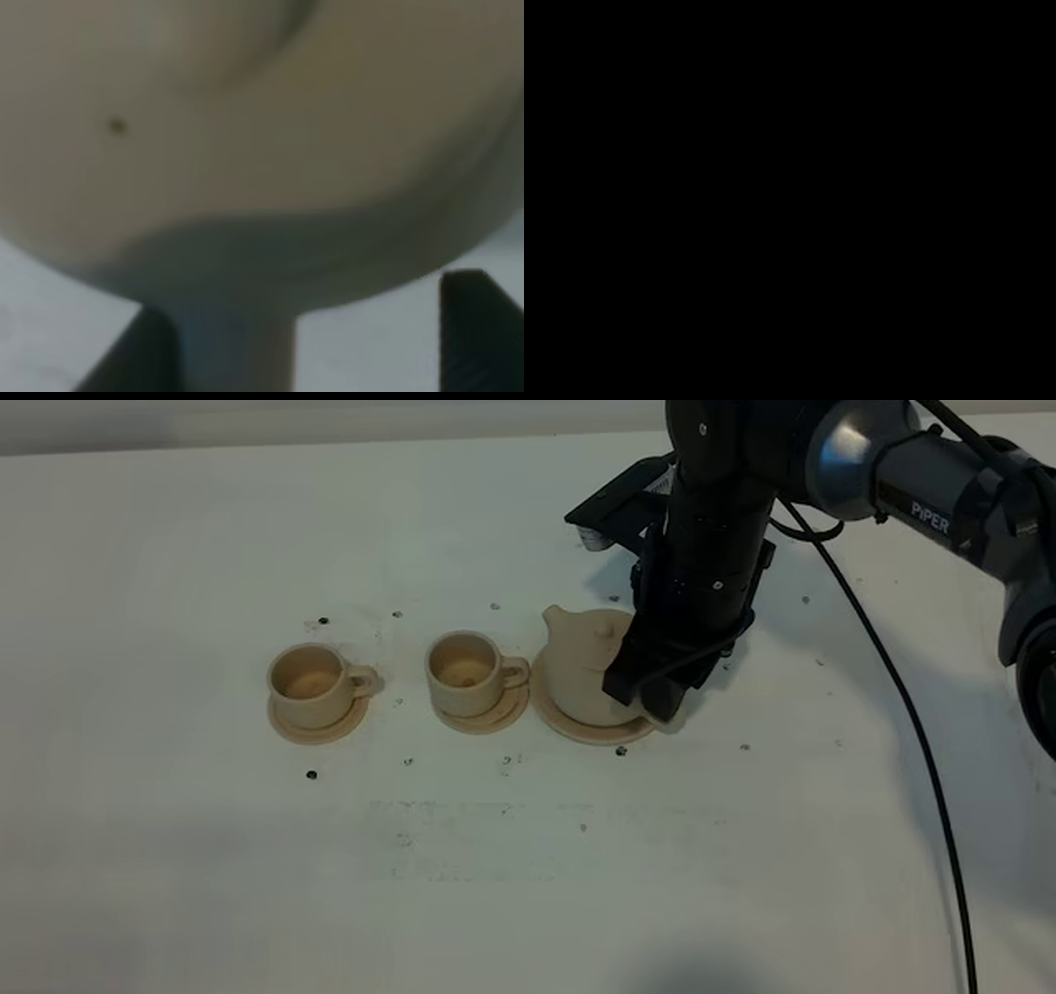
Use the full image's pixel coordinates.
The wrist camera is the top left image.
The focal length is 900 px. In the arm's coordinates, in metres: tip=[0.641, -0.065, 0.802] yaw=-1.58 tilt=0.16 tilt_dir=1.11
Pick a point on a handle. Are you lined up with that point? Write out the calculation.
Handle: at (234, 373)
Where the gripper would land: (297, 316)
Error right in the image ≈ -0.006 m
Error up in the image ≈ 0.002 m
Image right, in the arm's axes = (cos(yaw), sin(yaw)) = (cos(-1.58), sin(-1.58)) = (-0.009, -1.000)
Image up, in the arm's axes = (-sin(yaw), cos(yaw)) = (1.000, -0.009)
Move = error right · image right + error up · image up = -0.006 · (-0.009, -1.000) + 0.002 · (1.000, -0.009) = (0.002, 0.006) m
Goal = tip + move = (0.641, -0.065) + (0.002, 0.006) = (0.643, -0.059) m
Distance to move = √(0.002² + 0.006²) = 0.006 m
Lined up (within 0.02 m)? 0.006 < 0.02, so yes
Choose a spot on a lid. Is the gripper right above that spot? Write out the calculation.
Lid: at (218, 18)
Where the gripper would land: (297, 316)
Error right in the image ≈ -0.008 m
Error up in the image ≈ 0.044 m
Image right, in the arm's axes = (cos(yaw), sin(yaw)) = (cos(-1.58), sin(-1.58)) = (-0.009, -1.000)
Image up, in the arm's axes = (-sin(yaw), cos(yaw)) = (1.000, -0.009)
Move = error right · image right + error up · image up = -0.008 · (-0.009, -1.000) + 0.044 · (1.000, -0.009) = (0.044, 0.008) m
Goal = tip + move = (0.641, -0.065) + (0.044, 0.008) = (0.685, -0.057) m
Distance to move = √(0.044² + 0.008²) = 0.045 m
Lined up (within 0.02 m)? 0.045 ≥ 0.02, so no
